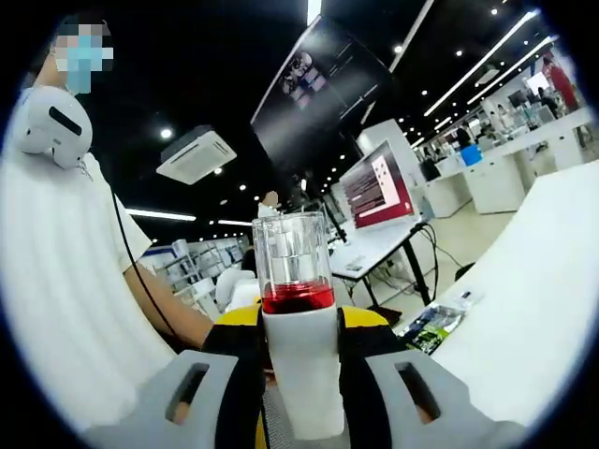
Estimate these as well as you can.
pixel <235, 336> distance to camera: 0.07 meters.
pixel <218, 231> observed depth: 5.48 meters.
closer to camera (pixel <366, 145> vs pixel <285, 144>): Pixel <285, 144>.
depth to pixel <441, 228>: 2.63 meters.
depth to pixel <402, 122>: 4.41 meters.
